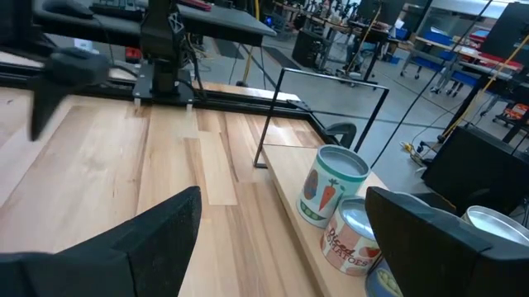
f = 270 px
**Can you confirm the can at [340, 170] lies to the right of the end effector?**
Yes

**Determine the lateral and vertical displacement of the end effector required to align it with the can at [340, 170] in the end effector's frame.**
Right 8.0 cm; down 7.6 cm

